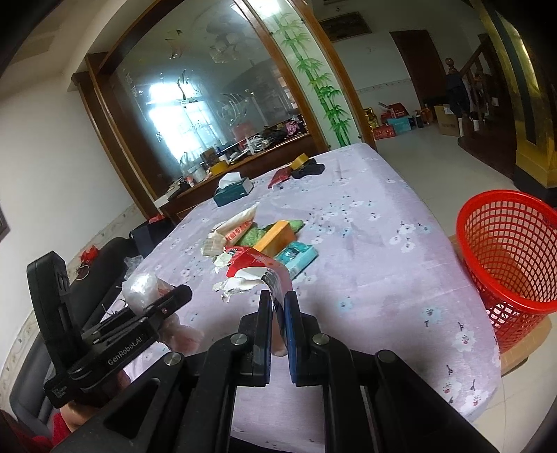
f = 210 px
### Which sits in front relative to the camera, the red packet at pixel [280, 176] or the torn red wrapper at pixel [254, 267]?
the torn red wrapper

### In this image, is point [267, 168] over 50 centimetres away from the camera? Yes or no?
yes

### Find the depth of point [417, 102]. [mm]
~2978 millimetres

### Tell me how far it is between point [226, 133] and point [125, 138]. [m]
~0.851 metres

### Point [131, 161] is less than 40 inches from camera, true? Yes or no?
no

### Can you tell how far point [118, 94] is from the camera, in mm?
~1047 millimetres

